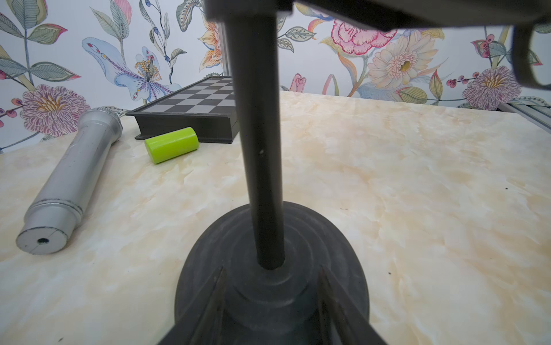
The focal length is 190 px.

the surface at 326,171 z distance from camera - 22.5 cm.
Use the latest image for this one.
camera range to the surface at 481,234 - 15.1 cm.
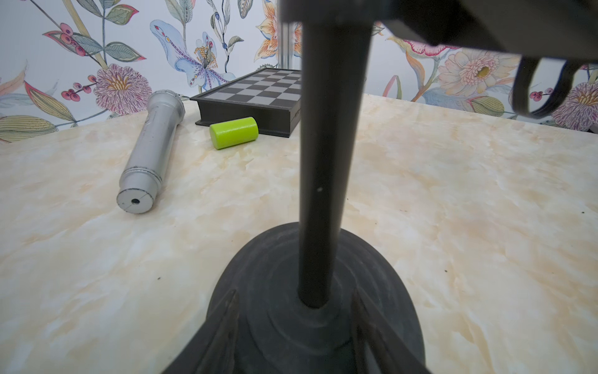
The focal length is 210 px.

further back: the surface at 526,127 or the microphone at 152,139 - The surface at 526,127.
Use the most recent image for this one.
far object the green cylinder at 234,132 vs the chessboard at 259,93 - The chessboard.
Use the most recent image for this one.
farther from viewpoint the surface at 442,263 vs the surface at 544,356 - The surface at 442,263.
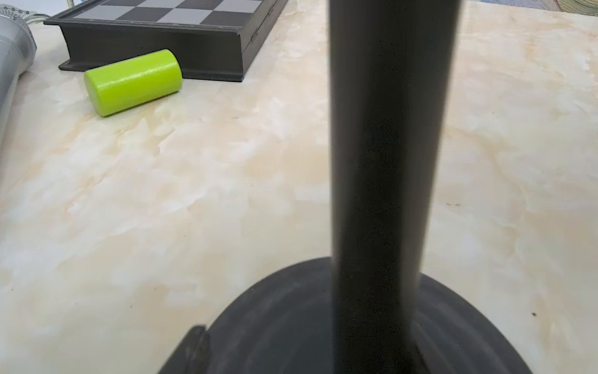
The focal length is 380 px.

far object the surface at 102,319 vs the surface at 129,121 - The surface at 129,121.
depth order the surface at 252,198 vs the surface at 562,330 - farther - The surface at 252,198.
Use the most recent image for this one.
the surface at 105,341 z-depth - 14.6 cm.
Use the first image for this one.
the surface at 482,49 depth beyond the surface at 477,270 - 27.6 cm.
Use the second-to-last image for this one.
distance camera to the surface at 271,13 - 61.6 cm.
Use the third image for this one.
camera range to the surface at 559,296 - 15.8 cm.
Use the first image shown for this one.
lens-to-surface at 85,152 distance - 20.6 cm.
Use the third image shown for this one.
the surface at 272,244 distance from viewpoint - 17.8 cm.
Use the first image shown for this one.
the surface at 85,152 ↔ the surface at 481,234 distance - 37.3 cm.
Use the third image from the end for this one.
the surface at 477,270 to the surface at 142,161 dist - 33.6 cm.
